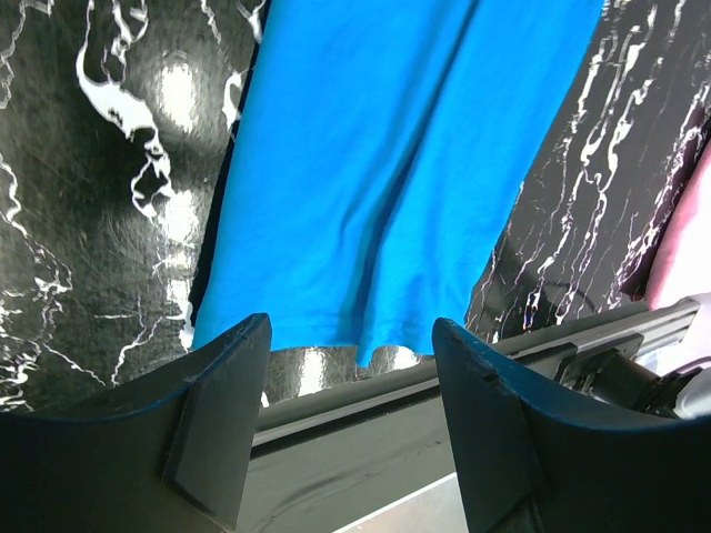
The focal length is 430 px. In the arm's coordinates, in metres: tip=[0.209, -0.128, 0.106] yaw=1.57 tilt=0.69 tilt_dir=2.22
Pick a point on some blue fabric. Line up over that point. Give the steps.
Blue fabric: pixel (398, 117)
Going straight down, the gripper lands at: (251, 237)
Gap right in the picture: about 0.089 m
Gap up in the picture: about 0.053 m
Picture right, in the arm's axes = (cos(yaw), sin(yaw)) = (cos(1.57), sin(1.57)) = (0.001, 1.000)
Picture up, in the arm's axes = (-sin(yaw), cos(yaw)) = (-1.000, 0.001)
Move = gap right * picture right + gap up * picture up = 0.089 * (0.001, 1.000) + 0.053 * (-1.000, 0.001) = (-0.053, 0.089) m
Target = tip + move = (0.209, -0.128) + (-0.053, 0.089) = (0.156, -0.039) m
Distance to move = sqrt((-0.053)^2 + 0.089^2) = 0.104 m
Lined up before the move (within 0.02 m)? 0.104 >= 0.02, so no
